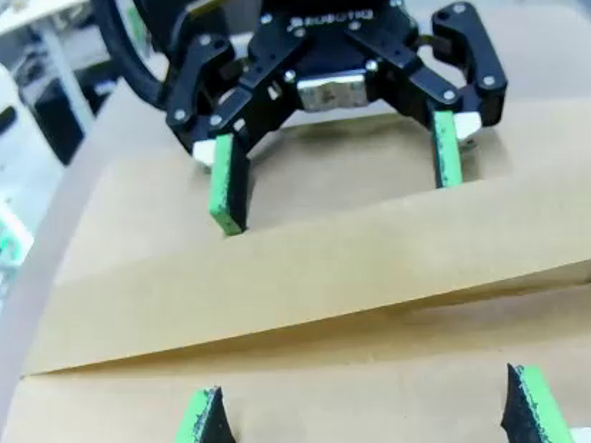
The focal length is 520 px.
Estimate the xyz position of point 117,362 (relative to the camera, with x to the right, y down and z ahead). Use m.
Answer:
(-0.068, 0.051, 0.184)

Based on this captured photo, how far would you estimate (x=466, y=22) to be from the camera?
0.209 m

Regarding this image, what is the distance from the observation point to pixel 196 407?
0.416 feet

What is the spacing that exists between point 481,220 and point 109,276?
150 mm

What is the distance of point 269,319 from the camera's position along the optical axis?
0.566 ft

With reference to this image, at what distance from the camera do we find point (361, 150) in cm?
24.4

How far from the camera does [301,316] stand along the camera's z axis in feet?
0.555

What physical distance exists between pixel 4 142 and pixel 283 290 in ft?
1.726

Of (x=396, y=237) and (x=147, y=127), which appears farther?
(x=147, y=127)

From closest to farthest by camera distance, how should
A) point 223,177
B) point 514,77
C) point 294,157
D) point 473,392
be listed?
point 473,392, point 223,177, point 294,157, point 514,77

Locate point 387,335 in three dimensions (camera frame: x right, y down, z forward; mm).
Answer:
(30, 38, 168)

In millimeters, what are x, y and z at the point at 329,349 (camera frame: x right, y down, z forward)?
(11, 42, 170)

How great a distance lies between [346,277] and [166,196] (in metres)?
0.118

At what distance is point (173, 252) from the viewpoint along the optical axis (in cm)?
20.7

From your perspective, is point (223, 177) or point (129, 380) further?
point (223, 177)

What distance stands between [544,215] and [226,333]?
115 mm

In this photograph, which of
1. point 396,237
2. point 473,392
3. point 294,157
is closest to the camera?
point 473,392

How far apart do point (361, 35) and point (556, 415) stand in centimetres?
17.3

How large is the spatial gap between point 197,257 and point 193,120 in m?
0.066

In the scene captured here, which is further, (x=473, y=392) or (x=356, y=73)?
(x=356, y=73)

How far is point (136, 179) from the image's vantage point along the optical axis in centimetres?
27.0

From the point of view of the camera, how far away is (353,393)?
0.155 meters

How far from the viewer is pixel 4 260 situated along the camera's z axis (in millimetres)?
612
